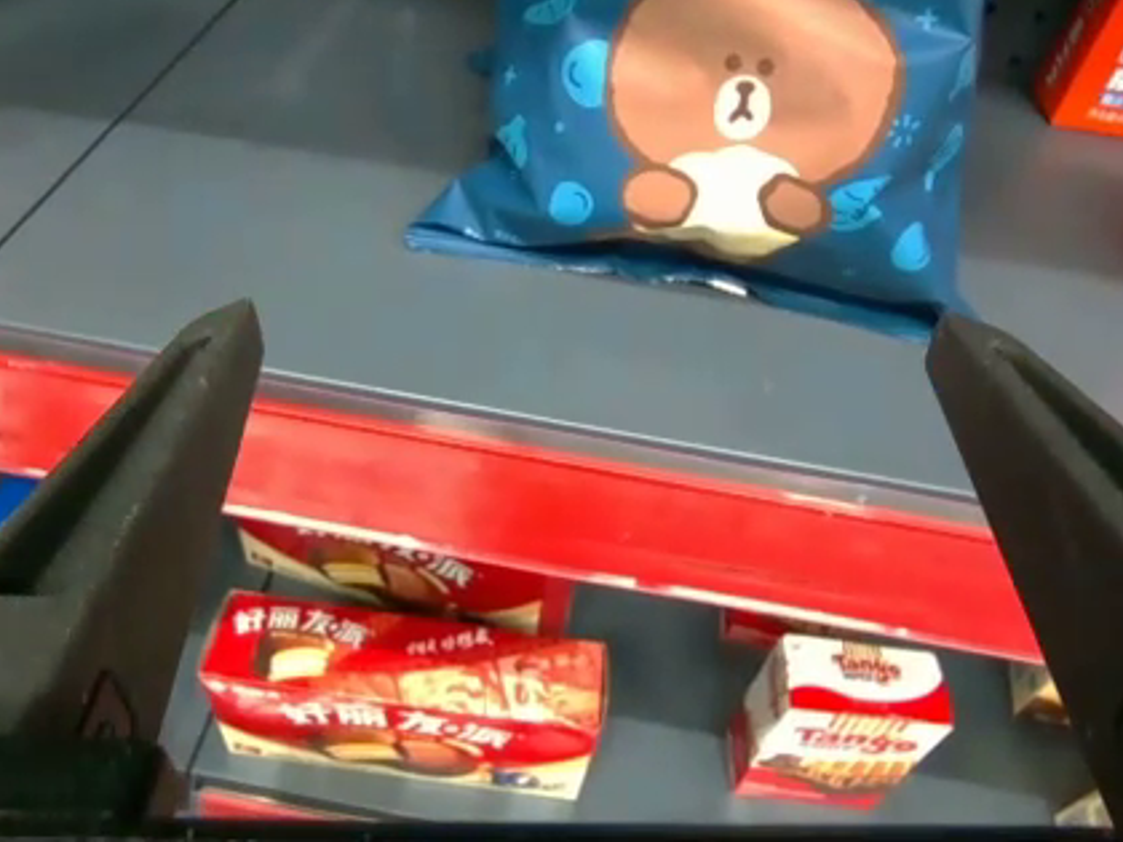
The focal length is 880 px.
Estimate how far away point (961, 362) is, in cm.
11.4
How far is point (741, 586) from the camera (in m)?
0.267
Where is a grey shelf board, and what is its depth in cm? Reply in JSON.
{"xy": [250, 191], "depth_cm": 33.6}
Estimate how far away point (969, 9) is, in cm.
24.0
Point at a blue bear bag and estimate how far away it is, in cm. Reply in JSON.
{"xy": [741, 17], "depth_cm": 24.7}
